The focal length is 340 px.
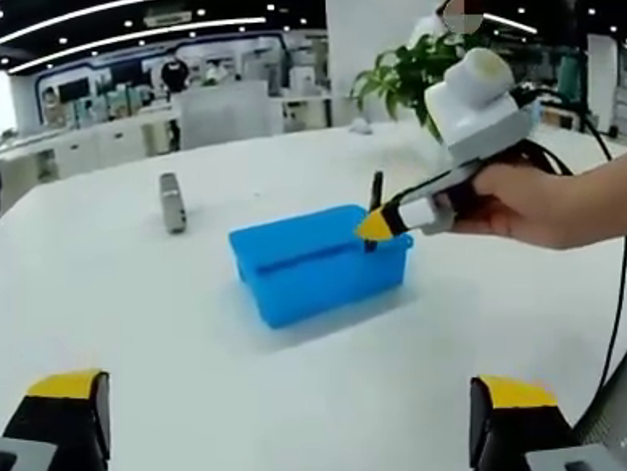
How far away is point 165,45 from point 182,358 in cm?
550.4

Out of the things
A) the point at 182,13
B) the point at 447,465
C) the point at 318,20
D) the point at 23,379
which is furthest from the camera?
the point at 318,20

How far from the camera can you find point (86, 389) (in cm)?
7.7

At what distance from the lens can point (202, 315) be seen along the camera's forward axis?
329mm

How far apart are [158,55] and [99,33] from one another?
1.158 metres

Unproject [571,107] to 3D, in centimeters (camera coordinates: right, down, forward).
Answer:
(151.3, -70.1, 144.8)

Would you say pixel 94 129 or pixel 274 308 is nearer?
pixel 274 308

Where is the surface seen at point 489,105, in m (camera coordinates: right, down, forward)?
(0.128, -0.091, 0.209)

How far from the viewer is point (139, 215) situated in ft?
1.876

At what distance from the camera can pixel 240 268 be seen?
1.122 ft

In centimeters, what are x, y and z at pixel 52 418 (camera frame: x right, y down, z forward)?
(-6.7, 5.0, 6.0)

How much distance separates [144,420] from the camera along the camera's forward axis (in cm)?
21.3

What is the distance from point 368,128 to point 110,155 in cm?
208.1

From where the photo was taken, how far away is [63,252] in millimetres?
454

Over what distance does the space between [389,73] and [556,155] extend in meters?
0.603

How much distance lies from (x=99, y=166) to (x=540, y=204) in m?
2.758

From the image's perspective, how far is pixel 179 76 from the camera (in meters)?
4.221

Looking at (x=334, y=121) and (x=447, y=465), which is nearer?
(x=447, y=465)

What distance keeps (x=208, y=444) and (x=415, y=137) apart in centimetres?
101.2

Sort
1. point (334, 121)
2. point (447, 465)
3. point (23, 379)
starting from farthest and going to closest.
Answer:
1. point (334, 121)
2. point (23, 379)
3. point (447, 465)

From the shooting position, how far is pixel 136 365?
0.864ft

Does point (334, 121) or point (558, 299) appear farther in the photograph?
point (334, 121)

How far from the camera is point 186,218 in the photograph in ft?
1.648
